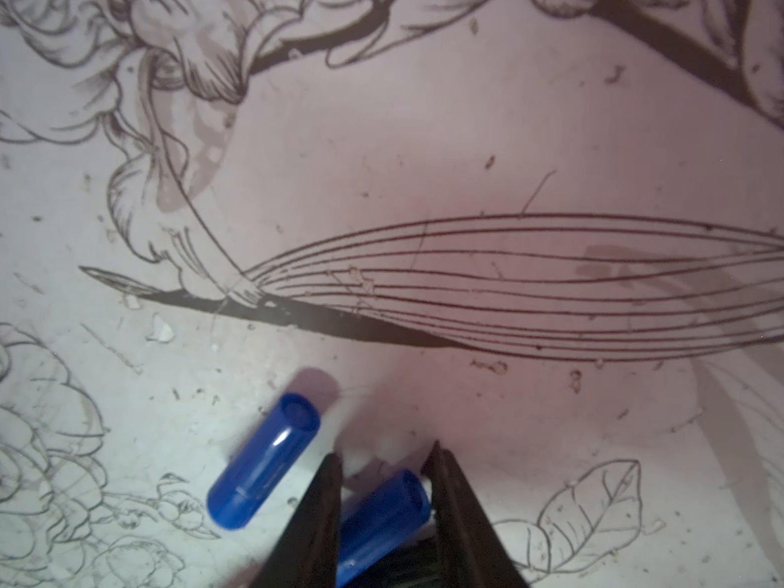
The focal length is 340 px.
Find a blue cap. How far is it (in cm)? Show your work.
Location: (286, 432)
Opposite edges: (244, 447), (282, 477)
Span in pixels = sqrt((282 - 244)^2 + (477 - 447)^2) = 48 px
Physical span ≈ 1.2 cm
Distance = focal length * physical span / span in pixels = 340 * 1.2 / 48 = 8.5 cm
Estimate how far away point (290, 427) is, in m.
0.084
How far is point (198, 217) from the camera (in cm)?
8.3
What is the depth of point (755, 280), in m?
0.082
